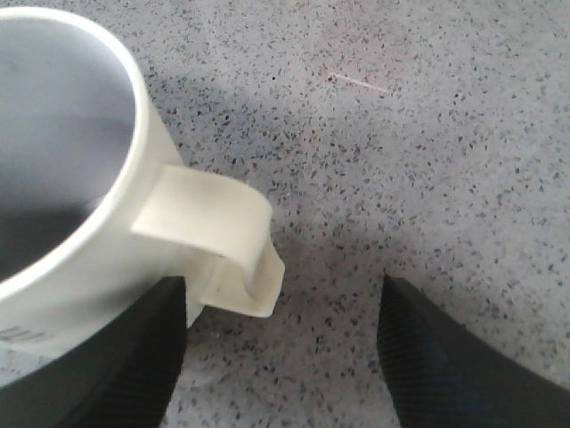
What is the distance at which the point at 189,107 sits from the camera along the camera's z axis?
0.738 ft

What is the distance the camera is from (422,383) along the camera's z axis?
0.300 ft

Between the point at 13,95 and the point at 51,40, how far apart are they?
28 millimetres

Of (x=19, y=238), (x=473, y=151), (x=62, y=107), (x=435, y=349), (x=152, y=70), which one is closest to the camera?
(x=435, y=349)

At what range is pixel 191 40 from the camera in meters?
0.245

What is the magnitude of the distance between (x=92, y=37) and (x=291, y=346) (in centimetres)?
12.4

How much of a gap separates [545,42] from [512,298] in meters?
0.139

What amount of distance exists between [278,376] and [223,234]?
8.8cm

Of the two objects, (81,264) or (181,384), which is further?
(181,384)

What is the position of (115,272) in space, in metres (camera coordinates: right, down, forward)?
(-0.039, 0.016, 0.103)

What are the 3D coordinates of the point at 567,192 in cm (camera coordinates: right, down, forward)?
(12.3, -0.5, 19.0)

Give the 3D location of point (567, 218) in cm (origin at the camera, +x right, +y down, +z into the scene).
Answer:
(11.9, 0.6, 18.5)

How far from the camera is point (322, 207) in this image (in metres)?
0.195

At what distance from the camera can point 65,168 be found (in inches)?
6.84

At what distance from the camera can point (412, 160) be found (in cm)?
20.2

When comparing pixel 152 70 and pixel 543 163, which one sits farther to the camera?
pixel 152 70

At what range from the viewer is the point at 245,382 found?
16.5 cm

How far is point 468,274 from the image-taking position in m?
0.178

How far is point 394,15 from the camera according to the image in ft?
0.795

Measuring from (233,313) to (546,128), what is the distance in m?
0.164

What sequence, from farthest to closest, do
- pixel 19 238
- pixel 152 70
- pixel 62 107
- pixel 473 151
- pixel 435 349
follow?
1. pixel 152 70
2. pixel 473 151
3. pixel 19 238
4. pixel 62 107
5. pixel 435 349

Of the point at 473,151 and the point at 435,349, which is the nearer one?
the point at 435,349

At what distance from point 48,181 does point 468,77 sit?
0.198 metres
